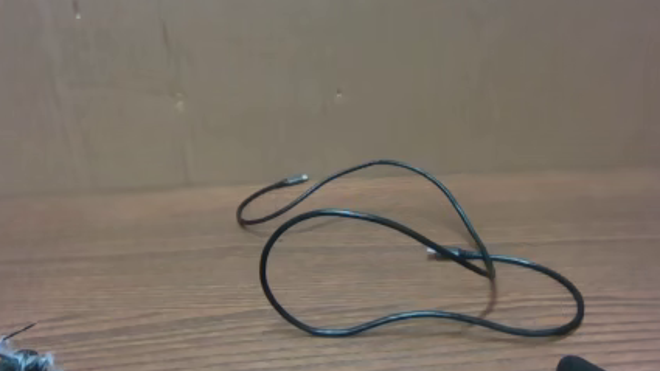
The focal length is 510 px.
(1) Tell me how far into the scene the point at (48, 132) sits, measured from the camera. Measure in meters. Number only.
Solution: 0.618
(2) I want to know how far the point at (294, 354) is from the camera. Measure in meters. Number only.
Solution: 0.359
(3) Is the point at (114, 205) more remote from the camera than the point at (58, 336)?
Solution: Yep.
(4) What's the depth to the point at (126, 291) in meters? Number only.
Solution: 0.442
